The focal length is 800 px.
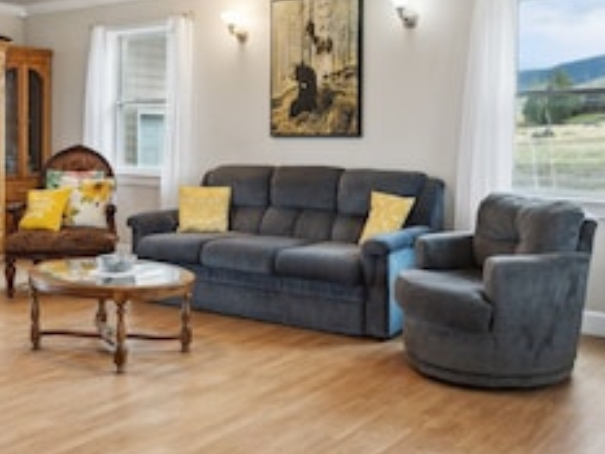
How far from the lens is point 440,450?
11.0 ft

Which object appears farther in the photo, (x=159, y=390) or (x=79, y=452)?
(x=159, y=390)

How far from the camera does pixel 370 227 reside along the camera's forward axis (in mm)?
5493

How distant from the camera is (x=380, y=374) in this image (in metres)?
4.34

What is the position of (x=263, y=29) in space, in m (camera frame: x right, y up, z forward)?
(-0.32, 1.65, 6.47)

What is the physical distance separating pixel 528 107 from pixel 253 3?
2514 millimetres

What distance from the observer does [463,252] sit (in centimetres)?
486

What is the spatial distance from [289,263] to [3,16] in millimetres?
4972

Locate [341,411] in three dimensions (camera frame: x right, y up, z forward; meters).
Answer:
(0.18, -0.81, 3.79)

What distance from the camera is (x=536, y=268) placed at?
13.2ft

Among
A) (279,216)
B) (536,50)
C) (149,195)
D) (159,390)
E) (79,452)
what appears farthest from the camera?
(149,195)

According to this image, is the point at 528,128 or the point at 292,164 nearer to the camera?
the point at 528,128

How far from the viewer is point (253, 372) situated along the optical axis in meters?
4.35

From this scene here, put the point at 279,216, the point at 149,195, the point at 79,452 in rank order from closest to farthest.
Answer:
1. the point at 79,452
2. the point at 279,216
3. the point at 149,195

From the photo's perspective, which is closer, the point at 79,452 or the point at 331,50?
the point at 79,452

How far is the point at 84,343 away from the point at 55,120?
13.2ft

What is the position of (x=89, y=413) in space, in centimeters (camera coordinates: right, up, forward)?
(-94, -80, 371)

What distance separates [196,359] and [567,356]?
1969 mm

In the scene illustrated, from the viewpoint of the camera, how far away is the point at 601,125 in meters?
4.98

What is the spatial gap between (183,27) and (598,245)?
3.92m

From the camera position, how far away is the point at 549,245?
4.17m

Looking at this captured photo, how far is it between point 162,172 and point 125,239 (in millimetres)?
830

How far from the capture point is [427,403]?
12.9 feet
